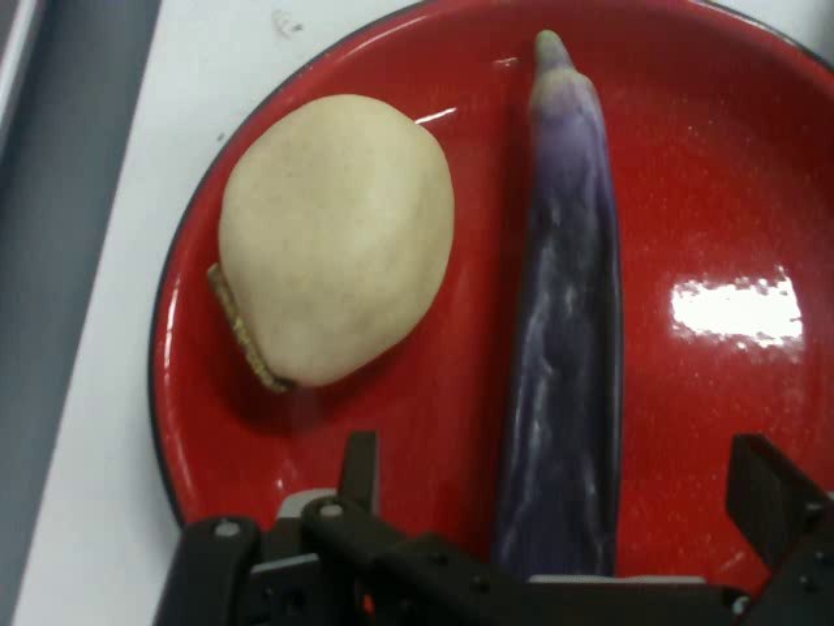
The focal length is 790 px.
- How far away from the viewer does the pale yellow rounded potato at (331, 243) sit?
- 22.2 cm.
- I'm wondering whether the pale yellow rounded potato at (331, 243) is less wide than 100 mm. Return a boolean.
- True
